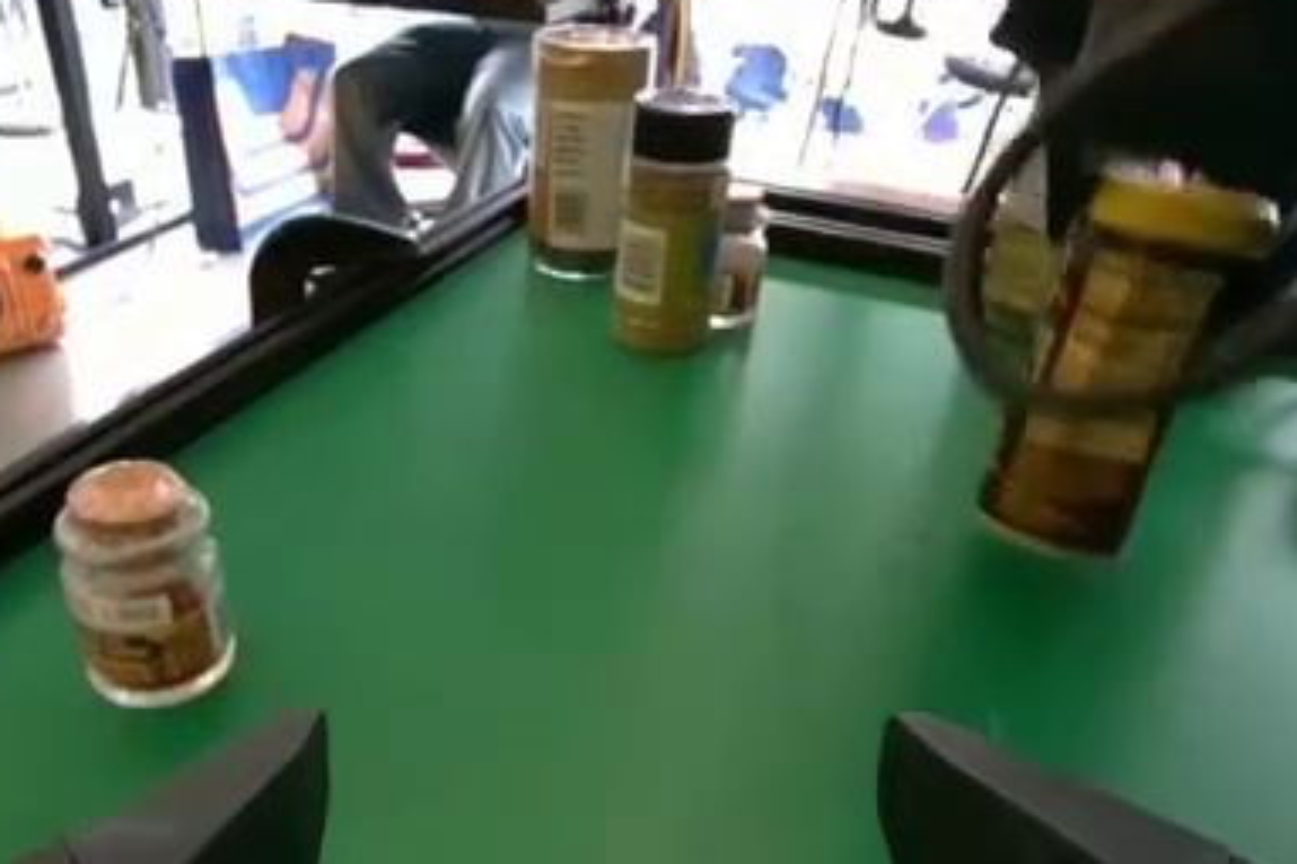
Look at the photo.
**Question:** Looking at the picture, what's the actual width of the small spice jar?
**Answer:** 0.040m

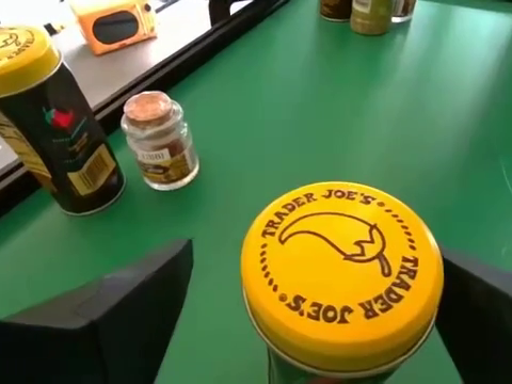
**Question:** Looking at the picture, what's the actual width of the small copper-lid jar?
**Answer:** 0.038m

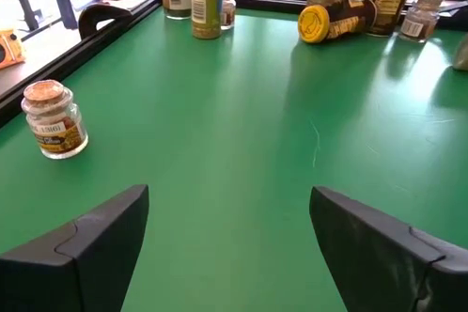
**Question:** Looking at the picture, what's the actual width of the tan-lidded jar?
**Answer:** 0.040m

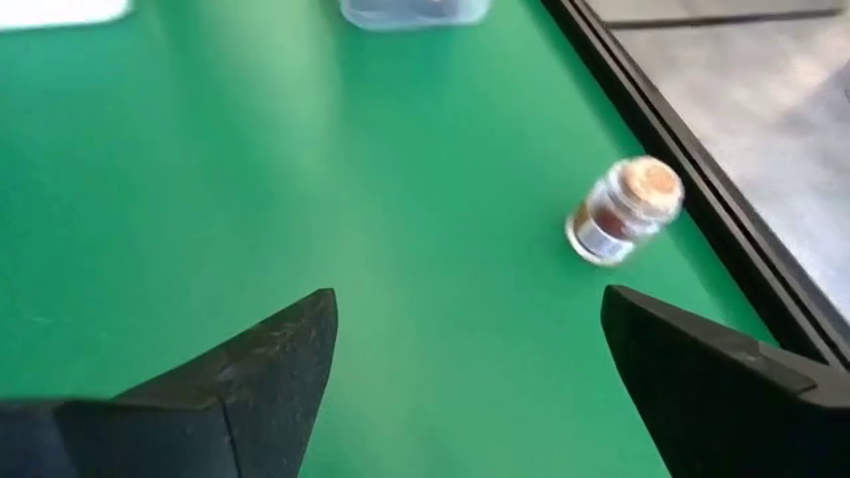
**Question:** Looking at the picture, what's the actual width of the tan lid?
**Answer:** 0.031m

